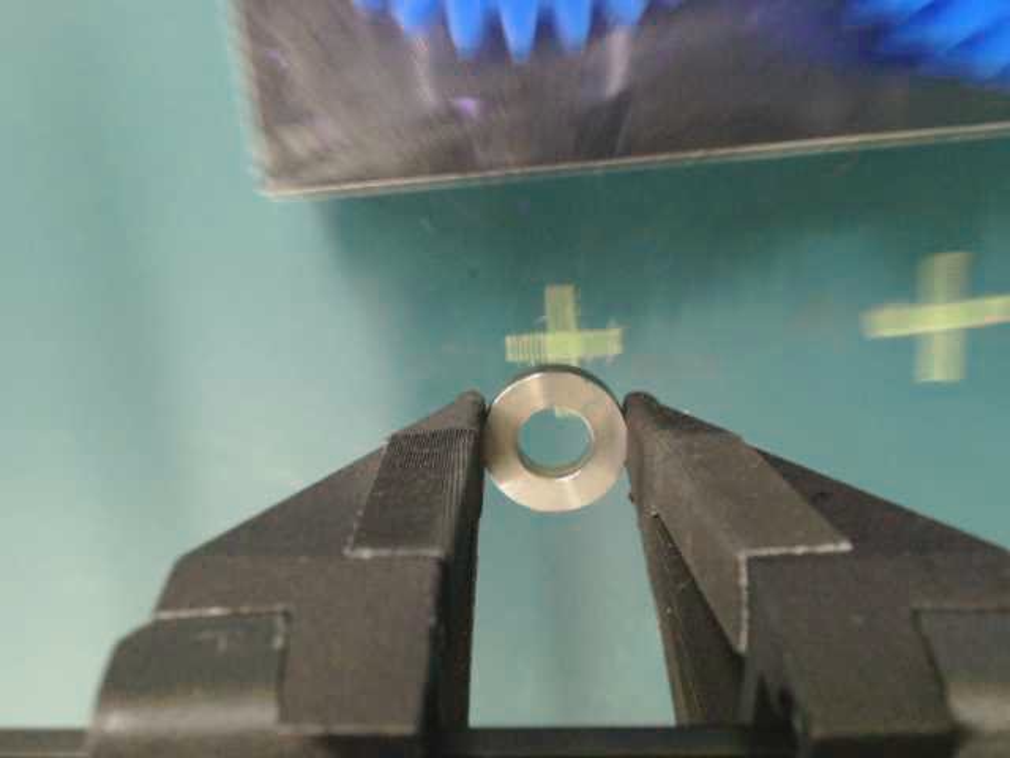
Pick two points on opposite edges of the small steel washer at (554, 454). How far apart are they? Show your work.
Physical size ≈ 2.3 cm
Edges: (554, 367), (554, 510)
Apparent size = 510 - 367 = 143 px
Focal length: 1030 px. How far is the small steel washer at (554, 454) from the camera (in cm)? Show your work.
Depth = focal length · physical size / apparent size = 1030 · 2.3 / 143 = 16.6 cm
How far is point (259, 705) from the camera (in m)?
0.08
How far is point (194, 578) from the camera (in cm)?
8.5
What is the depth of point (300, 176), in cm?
16.6
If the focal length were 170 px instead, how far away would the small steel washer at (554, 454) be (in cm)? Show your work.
Depth = focal length · physical size / apparent size = 170 · 2.3 / 143 = 2.7 cm
